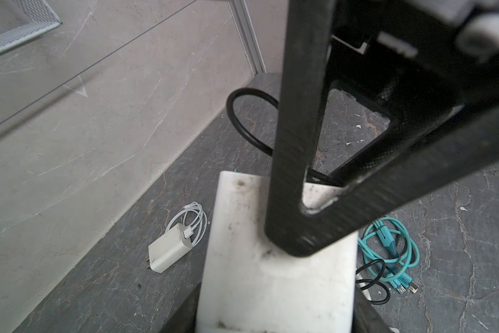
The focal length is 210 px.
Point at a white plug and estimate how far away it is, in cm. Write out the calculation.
Location: (167, 249)
Edge pixels: (161, 236), (179, 258)
Apparent span = √((179 − 161)² + (258 − 236)²) = 28 px
True span ≈ 4.7 cm
Depth = focal length × true span ÷ apparent span = 210 × 4.7 ÷ 28 = 35.2 cm
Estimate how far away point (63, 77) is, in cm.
36.8
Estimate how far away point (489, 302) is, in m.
0.212
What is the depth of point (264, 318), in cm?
7.1
